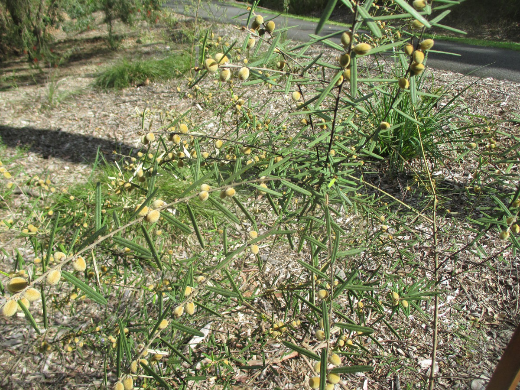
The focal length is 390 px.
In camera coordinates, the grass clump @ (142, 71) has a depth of 323.6 centimetres.
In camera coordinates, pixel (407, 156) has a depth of 180.9 centimetres.
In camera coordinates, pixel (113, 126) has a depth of 270.7 centimetres.
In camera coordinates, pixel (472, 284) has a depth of 140.4 centimetres.
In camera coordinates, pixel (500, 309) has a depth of 134.1 centimetres.
